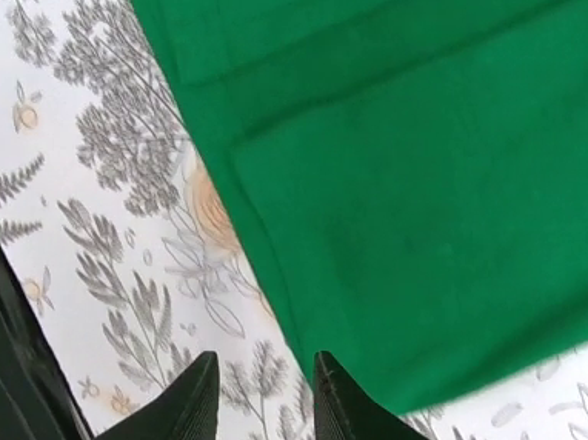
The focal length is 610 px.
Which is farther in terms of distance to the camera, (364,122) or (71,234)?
(71,234)

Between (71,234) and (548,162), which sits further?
(71,234)

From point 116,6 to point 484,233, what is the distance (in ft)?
0.500

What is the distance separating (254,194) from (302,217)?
0.063ft

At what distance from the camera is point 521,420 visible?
0.750 ft

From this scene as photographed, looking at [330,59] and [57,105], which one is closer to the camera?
[330,59]

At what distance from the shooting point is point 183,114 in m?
0.221

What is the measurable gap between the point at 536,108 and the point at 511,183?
0.025m

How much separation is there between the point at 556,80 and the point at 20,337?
0.773ft

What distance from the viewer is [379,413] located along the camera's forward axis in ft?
0.332

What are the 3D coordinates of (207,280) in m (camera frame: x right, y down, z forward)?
(-0.035, 0.024, 0.240)

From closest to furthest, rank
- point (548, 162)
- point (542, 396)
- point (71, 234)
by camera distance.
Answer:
point (548, 162) → point (542, 396) → point (71, 234)

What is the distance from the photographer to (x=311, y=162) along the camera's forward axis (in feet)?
0.698

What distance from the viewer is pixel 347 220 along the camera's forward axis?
216 mm

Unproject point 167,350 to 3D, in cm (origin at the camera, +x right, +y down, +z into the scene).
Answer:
(-5.4, 5.5, 25.0)

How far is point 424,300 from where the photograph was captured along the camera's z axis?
0.219m

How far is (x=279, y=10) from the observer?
8.17 inches

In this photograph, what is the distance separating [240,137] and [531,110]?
3.81 inches

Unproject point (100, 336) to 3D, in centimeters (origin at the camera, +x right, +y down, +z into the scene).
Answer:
(-8.3, 5.0, 25.4)

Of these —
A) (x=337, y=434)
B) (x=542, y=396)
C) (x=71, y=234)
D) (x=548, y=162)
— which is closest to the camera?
(x=337, y=434)

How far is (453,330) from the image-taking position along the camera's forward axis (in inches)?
8.63

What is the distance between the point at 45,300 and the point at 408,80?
0.173 meters

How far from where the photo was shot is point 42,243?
0.249 metres
